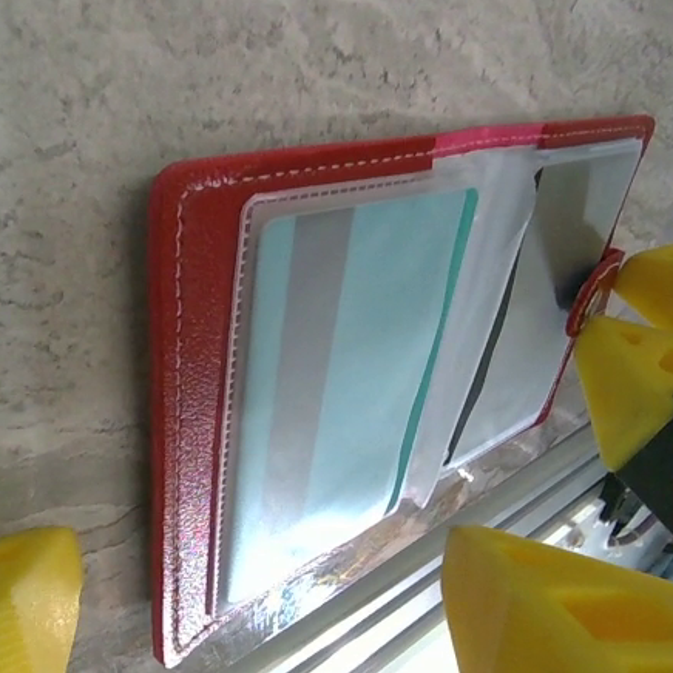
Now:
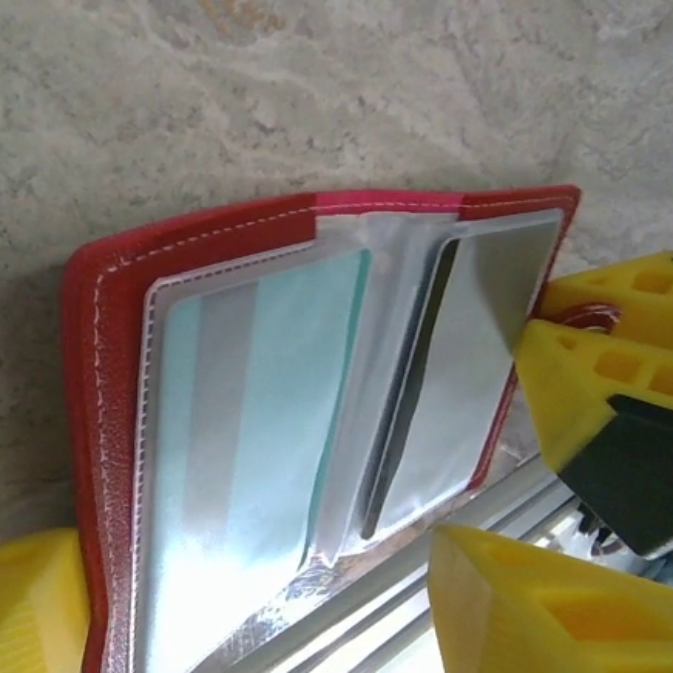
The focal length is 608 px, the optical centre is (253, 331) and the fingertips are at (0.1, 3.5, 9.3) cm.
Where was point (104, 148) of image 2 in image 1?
[181, 60]
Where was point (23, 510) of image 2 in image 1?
[75, 461]
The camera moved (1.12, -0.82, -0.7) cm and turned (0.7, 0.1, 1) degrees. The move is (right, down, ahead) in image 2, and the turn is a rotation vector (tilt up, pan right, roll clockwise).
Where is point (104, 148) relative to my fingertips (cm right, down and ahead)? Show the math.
Same point in image 1: (181, 60)
Lens distortion: small
With the camera's turn undone = (181, 60) rotated by (-0.7, -0.1, -1) degrees = (176, 70)
Parallax in y = 70 - 148 = -78 px
Pixels from centre = 70 - 331 = -261 px
Depth = (focal length * move down - pixels from centre * move ahead) / parallax = (608 * (-0.82) - (-261) * (-0.7)) / (-78) = (-498.56 - 182.7) / (-78) = -681.26 / (-78) = 8.7 cm
Right of the camera = (x - centre x) * depth / focal length = (104 - 253) * 8.7 / 608 = -2.1 cm
Down from the camera = (y - centre y) * depth / focal length = (148 - 331) * 8.7 / 608 = -2.6 cm
Offset = (right, down, depth) - fingertips = (-2.1, -2.6, 8.7) - (0.1, 3.5, 9.3) = (-2.2, -6.1, -0.6) cm
Between the fingers? no
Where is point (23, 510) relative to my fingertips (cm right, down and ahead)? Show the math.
Same point in image 1: (75, 461)
Lens distortion: small
With the camera's turn undone = (75, 461) rotated by (-0.7, -0.1, -1) degrees = (76, 472)
Parallax in x = 76 - 23 = 53 px
Pixels from centre = 76 - 253 = -177 px
Depth = (focal length * move right - pixels from centre * move ahead) / parallax = (608 * 1.12 - (-177) * (-0.7)) / 53 = (680.96 - 123.9) / 53 = 557.06 / 53 = 10.5 cm
Right of the camera = (x - centre x) * depth / focal length = (23 - 253) * 10.5 / 608 = -4.0 cm
Down from the camera = (y - centre y) * depth / focal length = (510 - 331) * 10.5 / 608 = 3.1 cm
Offset = (right, down, depth) - fingertips = (-4.0, 3.1, 10.5) - (0.1, 3.5, 9.3) = (-4.1, -0.4, 1.2) cm
Between the fingers? maybe
